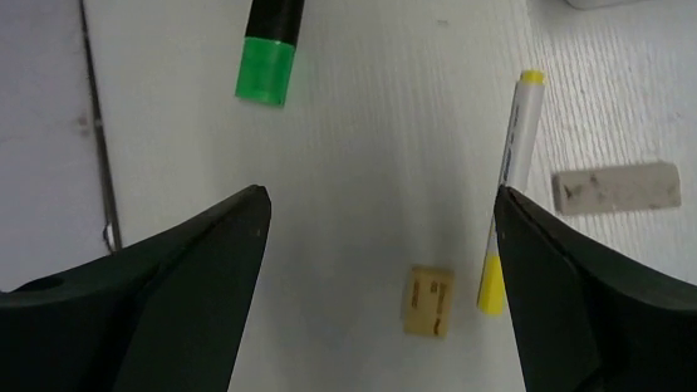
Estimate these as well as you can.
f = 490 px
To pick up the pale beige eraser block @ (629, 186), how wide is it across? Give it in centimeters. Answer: 2.0 cm
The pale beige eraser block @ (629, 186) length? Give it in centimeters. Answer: 5.7 cm
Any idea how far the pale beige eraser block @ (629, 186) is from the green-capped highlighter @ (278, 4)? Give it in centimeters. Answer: 19.5 cm
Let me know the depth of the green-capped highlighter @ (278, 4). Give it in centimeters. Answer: 25.3 cm
